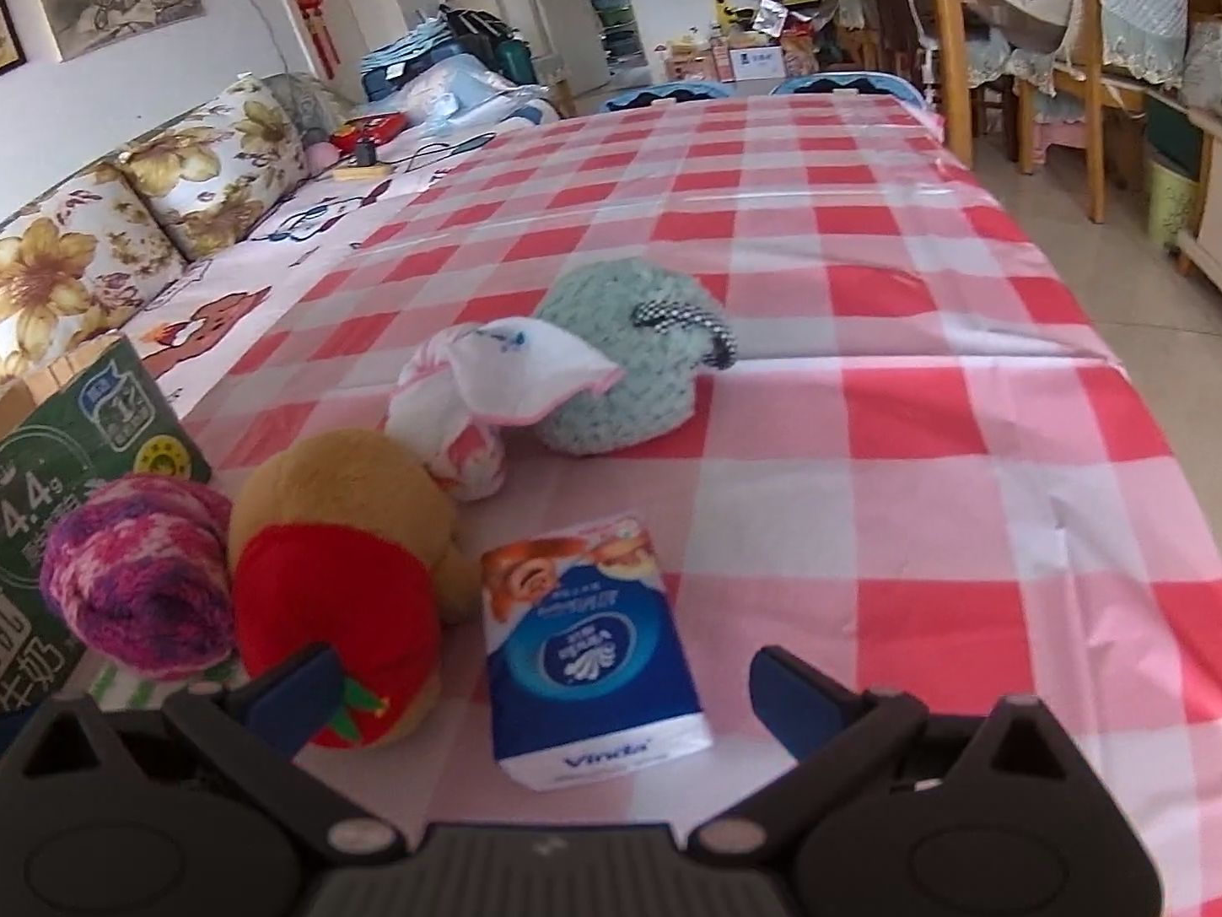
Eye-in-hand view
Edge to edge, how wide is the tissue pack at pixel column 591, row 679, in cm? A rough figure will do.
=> 5 cm.
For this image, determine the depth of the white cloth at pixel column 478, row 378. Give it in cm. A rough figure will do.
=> 20 cm.
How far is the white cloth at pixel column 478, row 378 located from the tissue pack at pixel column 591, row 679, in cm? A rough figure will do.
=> 11 cm.
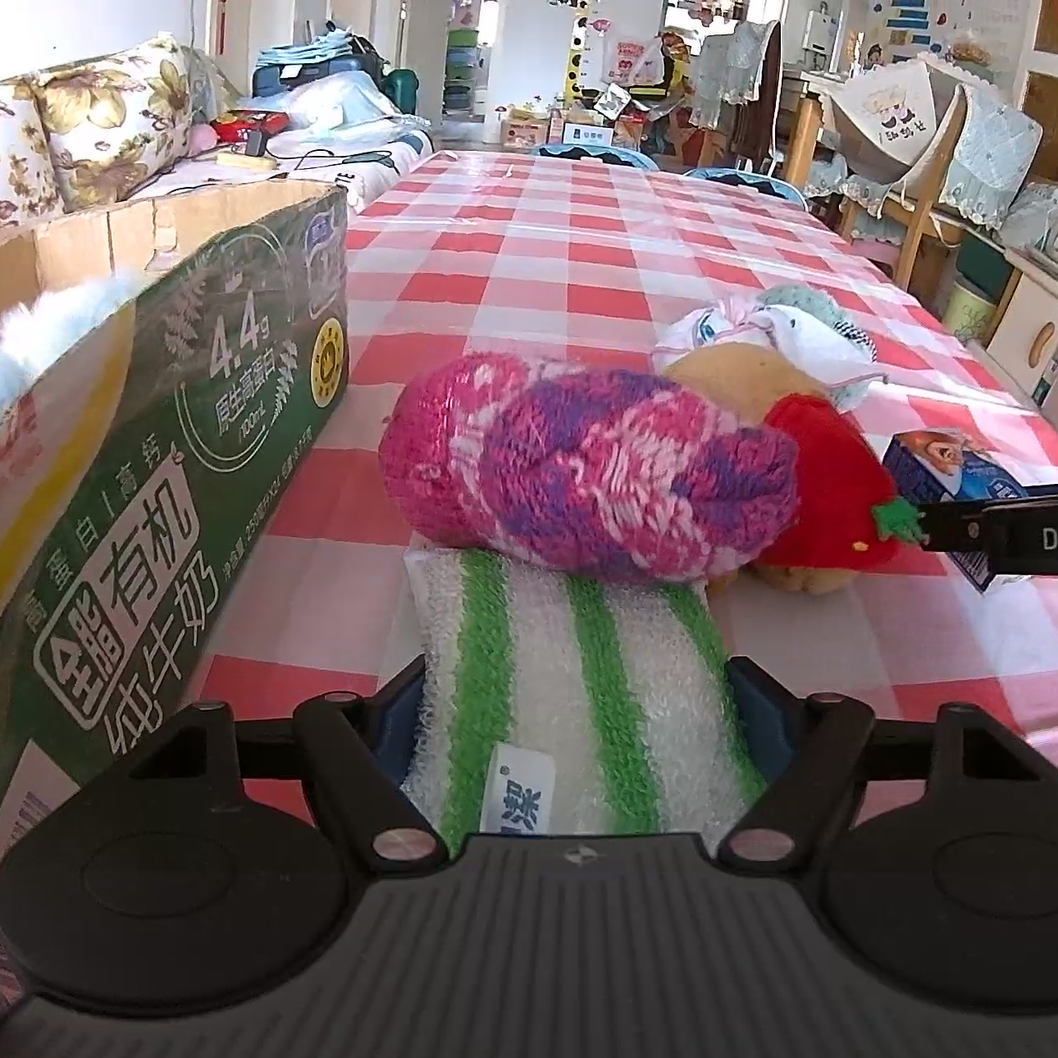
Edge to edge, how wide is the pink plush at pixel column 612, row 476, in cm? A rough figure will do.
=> 5 cm.
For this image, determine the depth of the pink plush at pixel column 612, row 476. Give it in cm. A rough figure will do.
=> 15 cm.
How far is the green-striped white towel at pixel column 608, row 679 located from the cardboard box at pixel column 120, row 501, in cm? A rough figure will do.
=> 12 cm.
